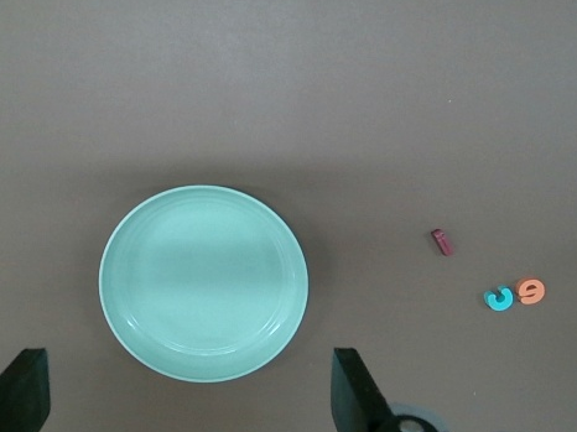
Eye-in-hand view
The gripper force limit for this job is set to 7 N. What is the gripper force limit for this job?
7 N
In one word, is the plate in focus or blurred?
Focused
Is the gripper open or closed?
The gripper is open.
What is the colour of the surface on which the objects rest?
Greyish brown
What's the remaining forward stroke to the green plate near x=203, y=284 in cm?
30.8cm
